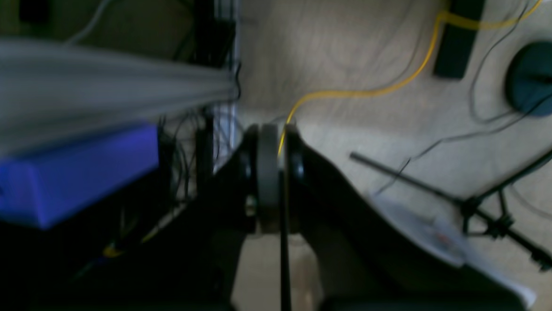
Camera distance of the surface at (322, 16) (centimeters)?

44.8 cm

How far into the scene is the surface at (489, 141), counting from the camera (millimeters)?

566 mm

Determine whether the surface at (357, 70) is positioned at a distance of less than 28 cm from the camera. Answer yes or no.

no

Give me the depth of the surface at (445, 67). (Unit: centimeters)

50.0 cm

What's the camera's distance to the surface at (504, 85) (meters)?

0.529 m

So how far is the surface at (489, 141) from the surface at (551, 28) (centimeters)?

24.6 cm

